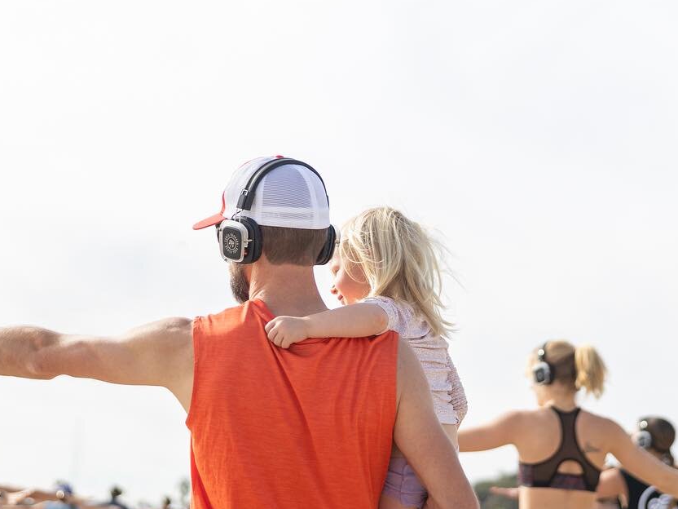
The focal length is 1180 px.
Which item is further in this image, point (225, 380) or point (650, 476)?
point (650, 476)

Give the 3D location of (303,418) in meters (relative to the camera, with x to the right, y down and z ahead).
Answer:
(-0.08, 0.37, 2.63)

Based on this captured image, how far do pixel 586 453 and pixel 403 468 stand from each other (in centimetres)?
370

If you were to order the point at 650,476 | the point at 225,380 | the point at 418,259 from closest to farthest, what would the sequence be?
the point at 225,380 < the point at 418,259 < the point at 650,476

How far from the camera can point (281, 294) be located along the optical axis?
9.20ft

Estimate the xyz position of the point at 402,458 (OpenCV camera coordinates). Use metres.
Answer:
(0.15, 0.49, 2.82)

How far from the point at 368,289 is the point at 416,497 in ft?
3.74

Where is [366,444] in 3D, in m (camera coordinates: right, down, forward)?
(0.06, 0.43, 2.67)

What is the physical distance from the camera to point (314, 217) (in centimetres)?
283

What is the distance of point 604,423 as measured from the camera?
250 inches

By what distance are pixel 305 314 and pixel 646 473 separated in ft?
12.7

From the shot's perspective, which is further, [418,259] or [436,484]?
[418,259]

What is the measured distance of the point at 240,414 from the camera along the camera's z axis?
262 cm

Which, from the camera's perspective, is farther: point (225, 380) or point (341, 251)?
point (341, 251)

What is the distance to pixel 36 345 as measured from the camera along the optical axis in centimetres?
274

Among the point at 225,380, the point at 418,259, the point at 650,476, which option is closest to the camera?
the point at 225,380

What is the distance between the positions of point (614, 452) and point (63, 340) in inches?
166

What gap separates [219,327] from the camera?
2677 millimetres

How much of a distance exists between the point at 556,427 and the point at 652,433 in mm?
2654

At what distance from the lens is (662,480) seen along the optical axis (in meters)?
6.16

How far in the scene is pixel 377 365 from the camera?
268 centimetres

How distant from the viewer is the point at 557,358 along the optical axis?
6.41 meters

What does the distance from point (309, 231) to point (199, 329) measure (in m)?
0.37
